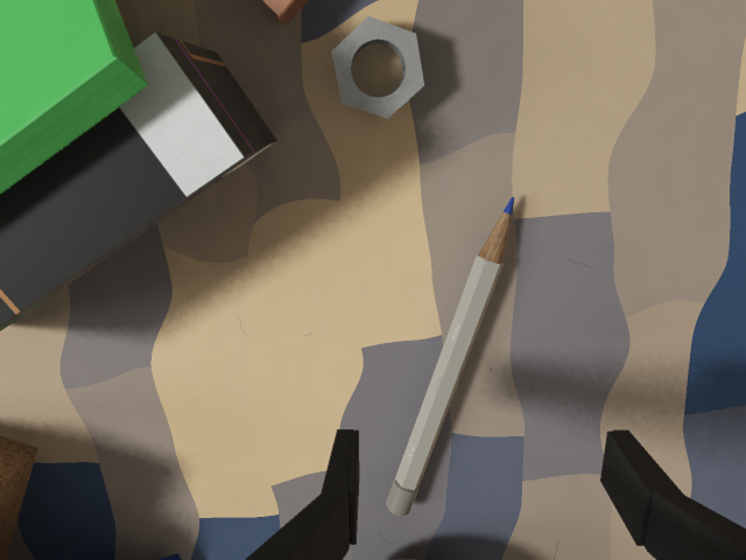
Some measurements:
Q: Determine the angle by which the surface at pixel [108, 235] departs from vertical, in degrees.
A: roughly 90 deg
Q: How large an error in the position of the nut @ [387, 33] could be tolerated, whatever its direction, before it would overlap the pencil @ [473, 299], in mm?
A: roughly 47 mm
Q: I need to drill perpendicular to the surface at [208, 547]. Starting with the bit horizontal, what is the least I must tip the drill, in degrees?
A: roughly 90 deg
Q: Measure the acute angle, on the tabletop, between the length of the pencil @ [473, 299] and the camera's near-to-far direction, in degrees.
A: roughly 20 deg
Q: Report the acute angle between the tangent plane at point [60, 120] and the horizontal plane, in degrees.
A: roughly 49 deg
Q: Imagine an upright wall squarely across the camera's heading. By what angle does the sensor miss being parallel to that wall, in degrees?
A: roughly 73 deg
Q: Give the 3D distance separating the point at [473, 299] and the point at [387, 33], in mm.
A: roughly 90 mm
